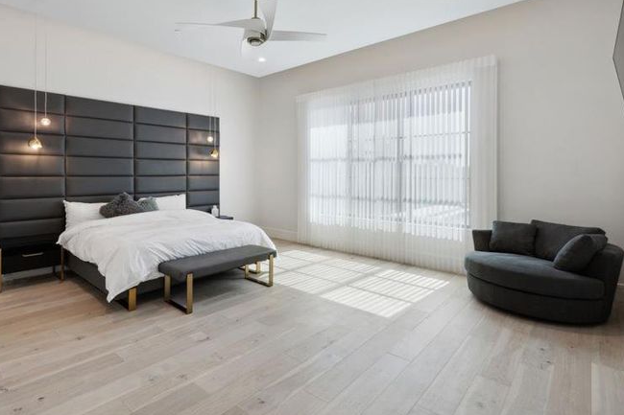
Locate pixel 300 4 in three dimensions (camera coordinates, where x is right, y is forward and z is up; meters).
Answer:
(-0.15, 3.63, 2.33)

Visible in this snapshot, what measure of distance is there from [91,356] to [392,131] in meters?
4.63

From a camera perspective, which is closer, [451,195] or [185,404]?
[185,404]

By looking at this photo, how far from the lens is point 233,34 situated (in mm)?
4253

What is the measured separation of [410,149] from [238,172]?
3.38 metres

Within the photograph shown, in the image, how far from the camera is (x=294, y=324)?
3.20m

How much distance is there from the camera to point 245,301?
3.66 m

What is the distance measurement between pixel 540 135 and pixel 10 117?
6445mm

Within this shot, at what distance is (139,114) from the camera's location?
4890 mm

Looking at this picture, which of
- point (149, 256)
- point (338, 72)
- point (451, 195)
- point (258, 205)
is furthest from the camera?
point (258, 205)

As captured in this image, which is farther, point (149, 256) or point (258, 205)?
point (258, 205)

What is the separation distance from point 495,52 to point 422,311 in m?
3.39

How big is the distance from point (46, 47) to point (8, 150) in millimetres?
1474

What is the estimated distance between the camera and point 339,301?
3.81 metres

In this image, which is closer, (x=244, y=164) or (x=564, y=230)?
(x=564, y=230)

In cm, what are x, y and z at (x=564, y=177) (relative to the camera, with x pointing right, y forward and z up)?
(283, 424, 38)

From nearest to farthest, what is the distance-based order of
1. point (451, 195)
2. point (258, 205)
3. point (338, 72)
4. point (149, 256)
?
point (149, 256), point (451, 195), point (338, 72), point (258, 205)

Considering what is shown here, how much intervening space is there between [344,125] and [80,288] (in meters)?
4.57

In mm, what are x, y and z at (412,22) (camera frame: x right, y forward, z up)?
(1244, 4262, 2375)

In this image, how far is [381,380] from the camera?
2.45 meters

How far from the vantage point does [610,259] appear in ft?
10.8

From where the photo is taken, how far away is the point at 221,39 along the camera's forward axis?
14.6 ft

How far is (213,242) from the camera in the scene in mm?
3892
